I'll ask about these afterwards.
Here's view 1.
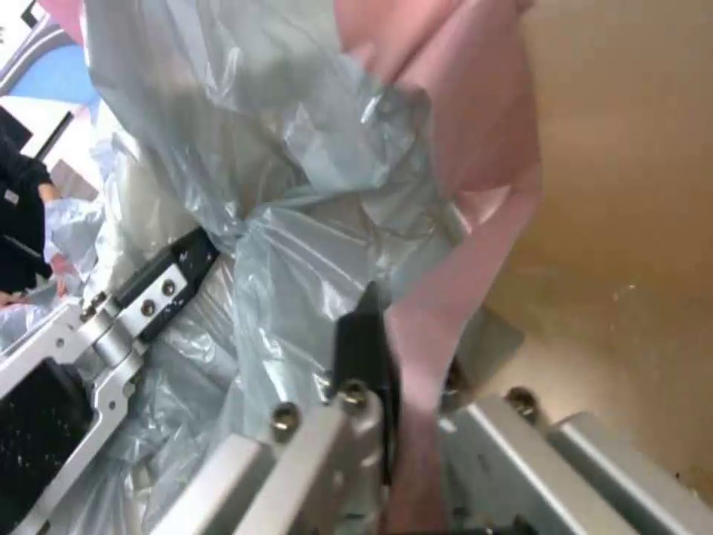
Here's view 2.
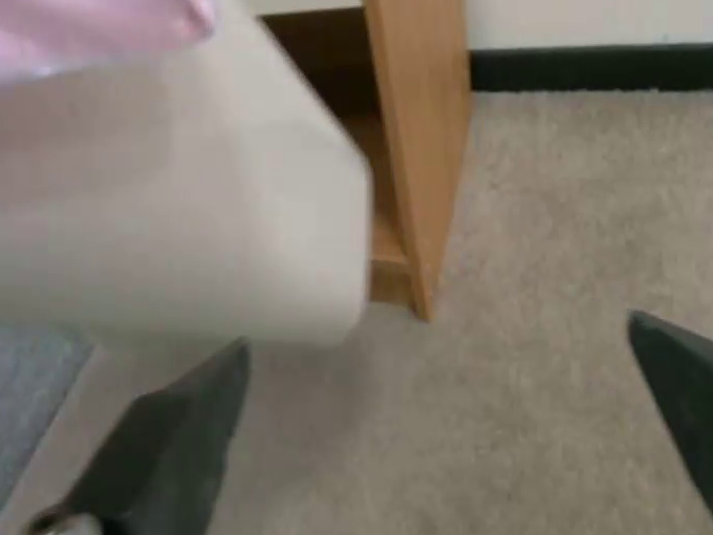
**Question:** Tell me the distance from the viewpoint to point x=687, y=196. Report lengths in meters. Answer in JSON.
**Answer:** {"value_m": 0.60}

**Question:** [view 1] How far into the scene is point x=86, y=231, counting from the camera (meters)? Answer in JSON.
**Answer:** {"value_m": 0.93}

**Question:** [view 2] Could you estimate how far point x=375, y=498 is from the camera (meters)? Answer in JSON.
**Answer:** {"value_m": 0.49}

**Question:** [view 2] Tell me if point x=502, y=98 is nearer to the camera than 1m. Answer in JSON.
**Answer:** {"value": true}

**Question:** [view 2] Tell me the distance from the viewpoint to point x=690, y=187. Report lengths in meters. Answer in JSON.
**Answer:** {"value_m": 0.61}

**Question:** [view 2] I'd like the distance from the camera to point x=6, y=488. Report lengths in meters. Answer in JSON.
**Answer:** {"value_m": 0.59}

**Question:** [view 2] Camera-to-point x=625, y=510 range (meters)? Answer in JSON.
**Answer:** {"value_m": 0.43}

